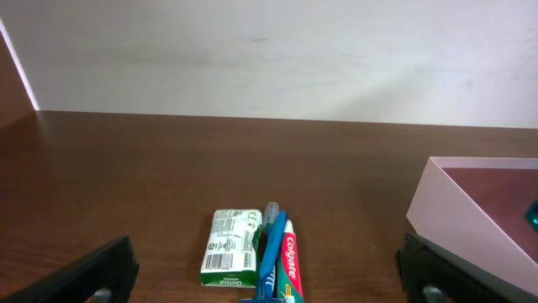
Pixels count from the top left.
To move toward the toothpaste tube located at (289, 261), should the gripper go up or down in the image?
down

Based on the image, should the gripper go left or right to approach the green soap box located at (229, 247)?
left

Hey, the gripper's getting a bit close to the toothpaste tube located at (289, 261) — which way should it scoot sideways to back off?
left

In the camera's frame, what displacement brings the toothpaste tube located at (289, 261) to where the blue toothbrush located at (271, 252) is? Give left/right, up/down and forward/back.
1.8 centimeters to the left, then 0.9 centimeters up, then 0.2 centimeters forward

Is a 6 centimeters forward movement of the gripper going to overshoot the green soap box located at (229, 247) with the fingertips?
no

